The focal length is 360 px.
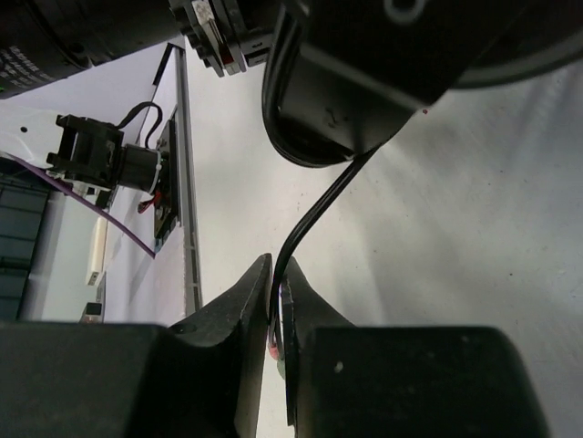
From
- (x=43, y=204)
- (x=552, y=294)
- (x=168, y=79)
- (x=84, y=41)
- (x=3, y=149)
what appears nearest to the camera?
(x=552, y=294)

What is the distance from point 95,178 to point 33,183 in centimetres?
269.5

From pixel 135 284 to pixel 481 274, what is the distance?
577mm

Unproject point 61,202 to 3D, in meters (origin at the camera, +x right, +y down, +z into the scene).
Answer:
(-1.732, -0.167, 2.656)

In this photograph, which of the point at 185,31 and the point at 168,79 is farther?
the point at 168,79

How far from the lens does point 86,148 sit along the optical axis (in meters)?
0.453

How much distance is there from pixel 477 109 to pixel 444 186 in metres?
0.032

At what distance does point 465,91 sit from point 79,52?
0.177 metres

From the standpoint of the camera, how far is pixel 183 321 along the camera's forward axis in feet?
0.259

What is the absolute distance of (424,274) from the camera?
14.6 centimetres

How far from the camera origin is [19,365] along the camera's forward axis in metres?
0.032

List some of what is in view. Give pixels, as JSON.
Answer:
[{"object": "thin cable", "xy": [314, 214]}]

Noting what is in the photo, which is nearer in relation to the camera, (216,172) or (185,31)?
(185,31)

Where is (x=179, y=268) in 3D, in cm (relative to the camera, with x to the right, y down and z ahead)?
(-12.7, 5.0, 40.4)

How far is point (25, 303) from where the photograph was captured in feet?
7.424

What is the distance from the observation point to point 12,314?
2213 millimetres

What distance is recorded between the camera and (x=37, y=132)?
1.366 ft

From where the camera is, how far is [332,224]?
200 millimetres
